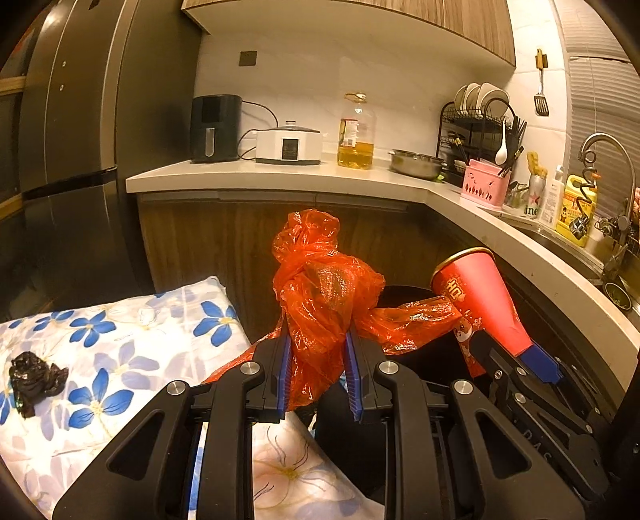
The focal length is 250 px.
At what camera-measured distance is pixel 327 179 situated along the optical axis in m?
0.669

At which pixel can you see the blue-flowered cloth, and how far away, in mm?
(132, 340), 272 mm

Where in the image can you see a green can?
(534, 196)

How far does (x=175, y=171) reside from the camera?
2.205 feet

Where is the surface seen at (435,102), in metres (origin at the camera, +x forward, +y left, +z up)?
(1.025, -0.632, 0.860)

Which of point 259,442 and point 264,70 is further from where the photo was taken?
point 264,70

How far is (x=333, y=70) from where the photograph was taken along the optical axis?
3.112 ft

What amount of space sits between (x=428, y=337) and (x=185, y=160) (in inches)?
49.11

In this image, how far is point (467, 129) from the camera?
1.042m

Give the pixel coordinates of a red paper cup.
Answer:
(480, 296)

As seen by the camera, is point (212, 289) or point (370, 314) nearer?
point (370, 314)

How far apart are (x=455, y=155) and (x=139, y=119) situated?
4.699ft

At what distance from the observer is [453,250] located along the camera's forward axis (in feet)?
1.938

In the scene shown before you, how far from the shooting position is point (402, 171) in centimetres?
101.5

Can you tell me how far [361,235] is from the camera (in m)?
0.770

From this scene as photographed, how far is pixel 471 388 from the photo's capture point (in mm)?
62

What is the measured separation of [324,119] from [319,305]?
1.196m

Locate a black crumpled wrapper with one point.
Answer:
[34, 381]

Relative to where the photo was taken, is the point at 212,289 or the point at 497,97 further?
the point at 497,97

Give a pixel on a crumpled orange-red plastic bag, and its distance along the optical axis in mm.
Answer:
(320, 288), 105 mm

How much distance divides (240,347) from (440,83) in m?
1.491

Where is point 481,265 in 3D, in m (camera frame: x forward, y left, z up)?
(0.147, -0.115, -0.003)
